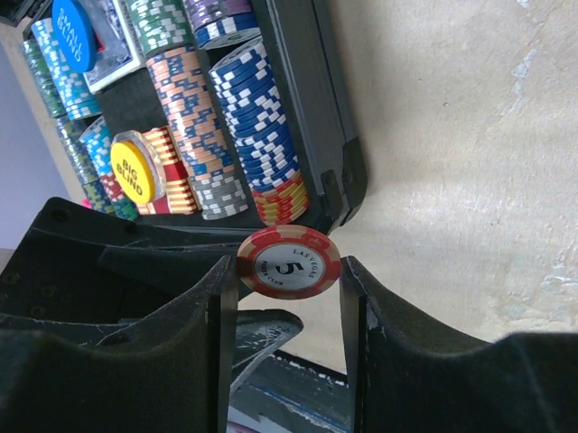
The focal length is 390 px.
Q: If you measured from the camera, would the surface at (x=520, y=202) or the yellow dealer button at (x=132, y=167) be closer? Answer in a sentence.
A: Of the surface at (x=520, y=202) and the yellow dealer button at (x=132, y=167), the shallower in depth is the surface at (x=520, y=202).
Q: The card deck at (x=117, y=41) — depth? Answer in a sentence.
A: The distance from the camera to the card deck at (x=117, y=41) is 26.4cm.
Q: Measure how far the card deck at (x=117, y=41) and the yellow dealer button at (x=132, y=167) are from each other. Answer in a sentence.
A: Measured in 3D, the distance from the card deck at (x=117, y=41) to the yellow dealer button at (x=132, y=167) is 8.5cm.
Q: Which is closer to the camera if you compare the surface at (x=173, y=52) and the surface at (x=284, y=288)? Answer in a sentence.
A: Of the surface at (x=284, y=288) and the surface at (x=173, y=52), the one nearer the lens is the surface at (x=284, y=288).
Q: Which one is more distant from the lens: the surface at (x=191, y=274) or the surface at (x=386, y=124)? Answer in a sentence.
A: Comparing the surface at (x=386, y=124) and the surface at (x=191, y=274), the more distant object is the surface at (x=386, y=124).
